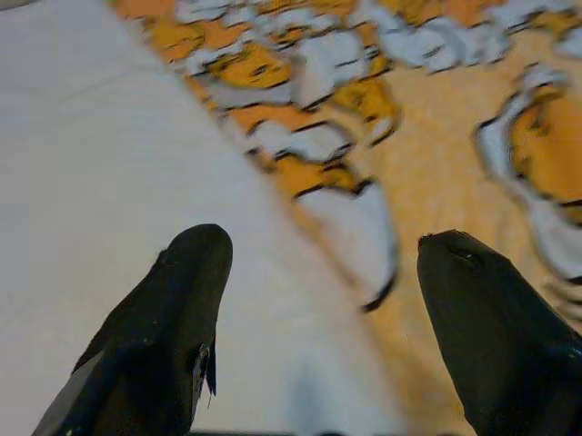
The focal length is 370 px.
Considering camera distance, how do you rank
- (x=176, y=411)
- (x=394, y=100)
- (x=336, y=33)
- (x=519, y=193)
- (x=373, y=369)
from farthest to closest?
1. (x=336, y=33)
2. (x=394, y=100)
3. (x=519, y=193)
4. (x=373, y=369)
5. (x=176, y=411)

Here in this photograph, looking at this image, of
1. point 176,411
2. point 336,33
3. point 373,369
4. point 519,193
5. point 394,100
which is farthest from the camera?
point 336,33

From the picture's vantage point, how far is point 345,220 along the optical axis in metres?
0.337

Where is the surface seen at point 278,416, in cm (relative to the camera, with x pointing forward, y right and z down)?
(24.4, -1.0, 12.9)

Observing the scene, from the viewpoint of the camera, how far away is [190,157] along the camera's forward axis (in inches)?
16.43

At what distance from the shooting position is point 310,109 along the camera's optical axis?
17.21 inches

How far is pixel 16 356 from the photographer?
0.280 metres

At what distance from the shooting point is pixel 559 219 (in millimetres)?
297

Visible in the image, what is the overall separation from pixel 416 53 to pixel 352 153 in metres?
0.213

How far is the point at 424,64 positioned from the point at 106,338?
1.649 ft

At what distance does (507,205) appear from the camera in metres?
0.306

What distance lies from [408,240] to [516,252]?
82 mm

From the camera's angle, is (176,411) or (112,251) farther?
(112,251)

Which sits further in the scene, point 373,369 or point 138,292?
point 373,369

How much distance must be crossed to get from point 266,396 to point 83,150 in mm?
372

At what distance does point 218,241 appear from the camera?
9.5 cm

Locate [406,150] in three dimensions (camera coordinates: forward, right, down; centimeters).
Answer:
(37.4, 11.3, -7.0)

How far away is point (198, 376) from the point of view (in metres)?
0.077

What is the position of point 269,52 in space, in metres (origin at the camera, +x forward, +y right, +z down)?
(0.528, -0.035, -0.239)

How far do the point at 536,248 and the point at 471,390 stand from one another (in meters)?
0.265

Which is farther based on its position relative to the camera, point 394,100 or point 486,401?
point 394,100

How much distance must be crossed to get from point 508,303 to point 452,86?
0.432 m

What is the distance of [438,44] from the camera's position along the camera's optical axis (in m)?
0.504
